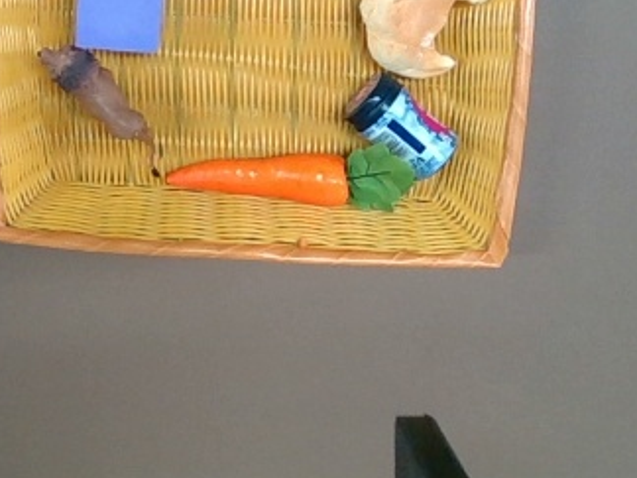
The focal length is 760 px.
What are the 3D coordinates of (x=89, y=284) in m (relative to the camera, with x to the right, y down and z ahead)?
(-0.193, 0.038, 0.630)

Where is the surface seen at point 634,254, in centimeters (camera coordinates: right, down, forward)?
(26.0, 1.1, 67.3)

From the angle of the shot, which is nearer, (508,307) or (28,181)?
(28,181)

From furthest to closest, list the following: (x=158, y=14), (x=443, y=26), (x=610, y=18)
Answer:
(x=610, y=18)
(x=443, y=26)
(x=158, y=14)

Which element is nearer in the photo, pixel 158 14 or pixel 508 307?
pixel 158 14

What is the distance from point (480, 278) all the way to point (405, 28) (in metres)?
0.228

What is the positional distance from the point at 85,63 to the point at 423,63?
0.812 ft

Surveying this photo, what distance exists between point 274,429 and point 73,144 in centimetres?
30.2

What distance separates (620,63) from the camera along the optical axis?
0.623 meters

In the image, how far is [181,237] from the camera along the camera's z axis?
570 mm

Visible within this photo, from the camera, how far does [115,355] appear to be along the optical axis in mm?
651

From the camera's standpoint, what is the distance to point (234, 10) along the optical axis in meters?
0.573

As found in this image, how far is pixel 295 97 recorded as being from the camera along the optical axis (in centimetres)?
59.9

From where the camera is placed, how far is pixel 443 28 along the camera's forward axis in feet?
1.942

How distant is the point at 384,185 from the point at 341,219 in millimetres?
43

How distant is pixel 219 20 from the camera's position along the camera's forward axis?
57.4cm

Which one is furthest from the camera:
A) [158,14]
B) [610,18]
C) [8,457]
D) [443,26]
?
[8,457]

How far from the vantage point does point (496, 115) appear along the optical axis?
57.4cm

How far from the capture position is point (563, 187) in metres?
0.648

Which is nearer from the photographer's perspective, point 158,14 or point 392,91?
point 158,14

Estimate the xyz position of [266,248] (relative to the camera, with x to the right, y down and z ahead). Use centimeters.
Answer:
(-4.0, 0.7, 57.4)

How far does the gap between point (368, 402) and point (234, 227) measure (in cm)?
21.0

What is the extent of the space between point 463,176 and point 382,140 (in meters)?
0.077
